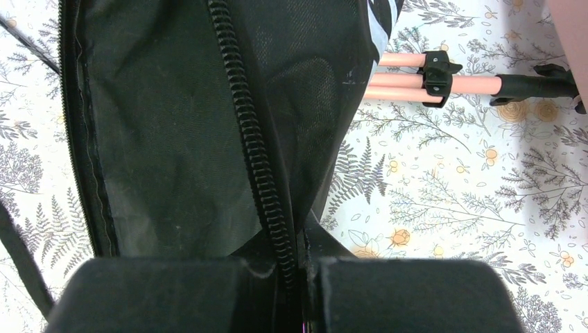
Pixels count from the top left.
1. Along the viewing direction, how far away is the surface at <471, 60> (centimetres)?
Estimated at 36.7 cm.
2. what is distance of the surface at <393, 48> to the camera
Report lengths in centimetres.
Close to 36.9 cm.
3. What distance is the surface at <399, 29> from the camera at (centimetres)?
Estimated at 37.2 cm.
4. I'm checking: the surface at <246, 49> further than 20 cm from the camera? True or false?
false
